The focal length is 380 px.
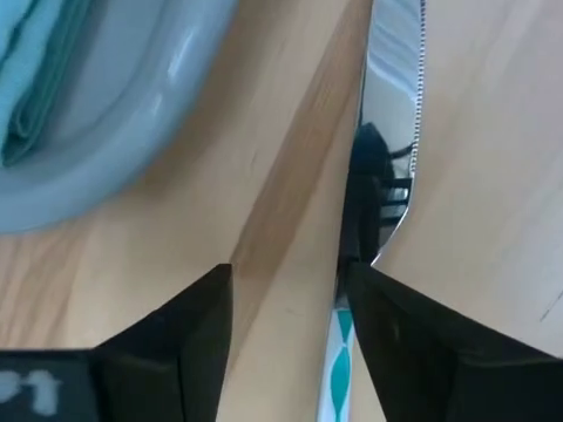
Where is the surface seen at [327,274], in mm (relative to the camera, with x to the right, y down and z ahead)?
(14, 20, 120)

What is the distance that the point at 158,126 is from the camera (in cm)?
8.7

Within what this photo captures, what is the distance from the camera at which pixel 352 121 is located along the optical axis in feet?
0.351

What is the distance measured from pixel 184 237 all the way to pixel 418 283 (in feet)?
0.235

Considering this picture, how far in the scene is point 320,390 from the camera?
127 millimetres

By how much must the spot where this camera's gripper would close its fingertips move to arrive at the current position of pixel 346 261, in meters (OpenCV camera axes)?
(0.015, -0.005, 0.002)

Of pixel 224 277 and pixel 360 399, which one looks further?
pixel 360 399

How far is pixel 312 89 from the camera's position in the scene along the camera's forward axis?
0.104 metres

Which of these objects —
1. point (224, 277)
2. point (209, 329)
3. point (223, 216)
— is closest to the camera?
point (209, 329)

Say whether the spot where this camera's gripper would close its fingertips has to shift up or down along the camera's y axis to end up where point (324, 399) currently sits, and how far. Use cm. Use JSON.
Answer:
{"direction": "down", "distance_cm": 4.3}

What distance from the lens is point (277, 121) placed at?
4.17 inches

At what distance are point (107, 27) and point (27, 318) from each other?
0.326 feet

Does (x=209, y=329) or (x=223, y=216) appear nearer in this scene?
(x=209, y=329)

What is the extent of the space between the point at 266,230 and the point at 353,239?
0.026m

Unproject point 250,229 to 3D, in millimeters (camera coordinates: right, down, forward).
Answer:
(-10, 6, 116)

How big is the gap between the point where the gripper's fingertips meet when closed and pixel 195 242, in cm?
3.3

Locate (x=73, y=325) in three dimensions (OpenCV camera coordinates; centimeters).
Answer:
(-7.1, 3.9, 12.5)

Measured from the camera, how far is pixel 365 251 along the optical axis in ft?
0.366

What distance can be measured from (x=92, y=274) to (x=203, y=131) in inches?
2.34

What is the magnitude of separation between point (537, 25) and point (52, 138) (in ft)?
0.436

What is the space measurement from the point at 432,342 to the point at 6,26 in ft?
0.381

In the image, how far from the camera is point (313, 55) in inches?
3.97

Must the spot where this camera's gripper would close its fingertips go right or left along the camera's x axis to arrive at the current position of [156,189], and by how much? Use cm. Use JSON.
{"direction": "left", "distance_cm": 4.1}

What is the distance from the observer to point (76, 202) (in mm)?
92

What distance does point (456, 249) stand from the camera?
0.364 ft

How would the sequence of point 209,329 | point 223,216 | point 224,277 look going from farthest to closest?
1. point 223,216
2. point 224,277
3. point 209,329

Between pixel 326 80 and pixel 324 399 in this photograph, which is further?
pixel 324 399
